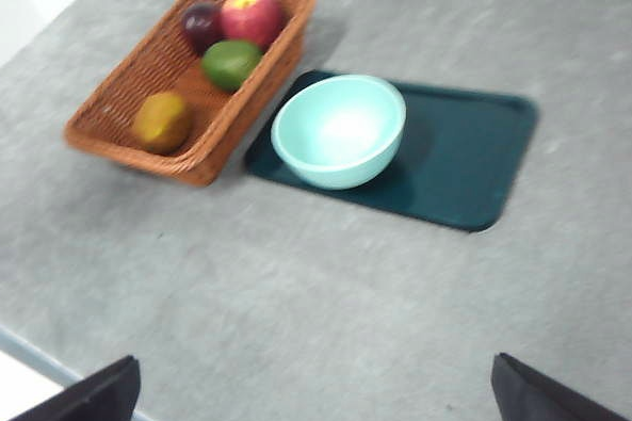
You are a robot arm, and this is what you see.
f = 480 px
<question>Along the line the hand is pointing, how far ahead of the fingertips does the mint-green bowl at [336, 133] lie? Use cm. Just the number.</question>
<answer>39.4</answer>
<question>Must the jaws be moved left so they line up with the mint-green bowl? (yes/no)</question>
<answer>no</answer>
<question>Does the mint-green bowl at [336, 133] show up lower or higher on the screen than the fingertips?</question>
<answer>higher</answer>
